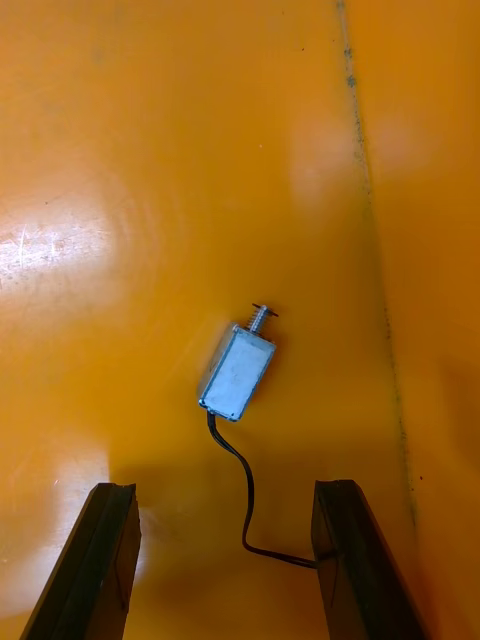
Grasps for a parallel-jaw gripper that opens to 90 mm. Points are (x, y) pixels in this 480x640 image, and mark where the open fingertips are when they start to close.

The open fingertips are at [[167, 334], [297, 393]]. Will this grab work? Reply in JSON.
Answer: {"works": true}

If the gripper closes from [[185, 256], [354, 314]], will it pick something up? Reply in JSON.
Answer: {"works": false, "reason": "slips"}

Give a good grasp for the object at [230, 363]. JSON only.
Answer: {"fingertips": [[178, 324], [299, 381]]}

